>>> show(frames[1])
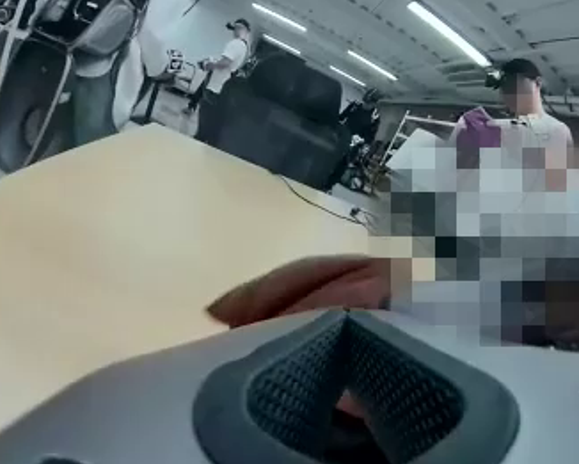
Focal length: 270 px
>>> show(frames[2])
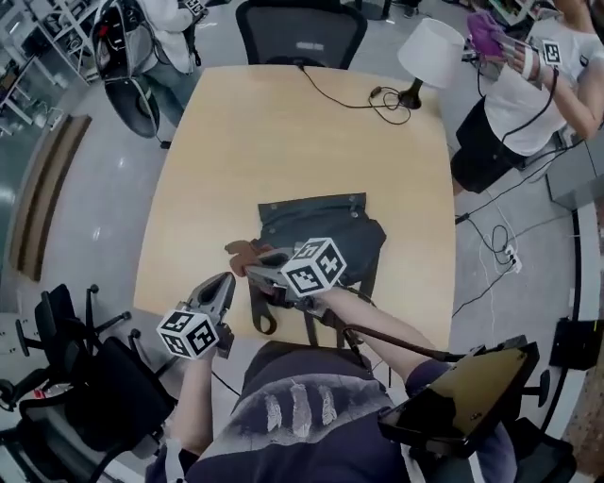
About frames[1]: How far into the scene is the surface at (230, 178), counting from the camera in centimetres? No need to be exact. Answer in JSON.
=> {"answer_cm": 70}
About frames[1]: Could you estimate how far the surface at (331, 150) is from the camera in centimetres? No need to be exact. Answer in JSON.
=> {"answer_cm": 96}
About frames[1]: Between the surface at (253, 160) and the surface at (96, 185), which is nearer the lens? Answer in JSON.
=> {"answer": "surface at (96, 185)"}
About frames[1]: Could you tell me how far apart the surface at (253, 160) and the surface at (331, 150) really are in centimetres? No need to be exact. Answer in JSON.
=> {"answer_cm": 29}
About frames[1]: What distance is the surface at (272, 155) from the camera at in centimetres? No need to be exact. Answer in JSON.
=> {"answer_cm": 96}
